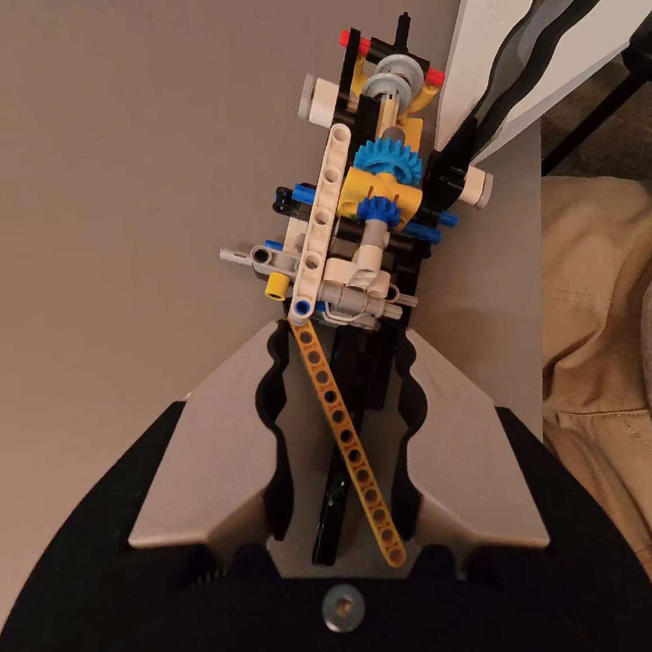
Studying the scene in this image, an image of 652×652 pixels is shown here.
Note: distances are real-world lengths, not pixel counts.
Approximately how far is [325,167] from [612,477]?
24.3 cm

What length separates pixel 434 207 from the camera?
0.490ft

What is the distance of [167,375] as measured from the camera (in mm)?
149

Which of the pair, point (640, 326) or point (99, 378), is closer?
point (99, 378)

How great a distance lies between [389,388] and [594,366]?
0.559 ft

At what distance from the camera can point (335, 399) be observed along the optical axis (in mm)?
129

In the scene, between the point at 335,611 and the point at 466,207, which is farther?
the point at 466,207

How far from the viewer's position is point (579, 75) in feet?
0.446

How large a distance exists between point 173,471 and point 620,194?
345 millimetres

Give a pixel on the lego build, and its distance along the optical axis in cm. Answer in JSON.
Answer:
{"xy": [366, 197], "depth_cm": 11.7}

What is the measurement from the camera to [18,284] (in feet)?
0.494

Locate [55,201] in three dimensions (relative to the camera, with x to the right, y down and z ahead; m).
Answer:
(-0.111, -0.050, 0.163)

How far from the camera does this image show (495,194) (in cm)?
20.3

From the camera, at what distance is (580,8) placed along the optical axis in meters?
0.130

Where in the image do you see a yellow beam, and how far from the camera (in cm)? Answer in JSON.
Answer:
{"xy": [347, 436], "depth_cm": 13.4}

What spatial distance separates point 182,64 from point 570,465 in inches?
12.38

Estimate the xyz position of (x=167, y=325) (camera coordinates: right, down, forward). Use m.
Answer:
(-0.065, 0.001, 0.155)

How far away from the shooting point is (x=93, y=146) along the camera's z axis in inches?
6.78
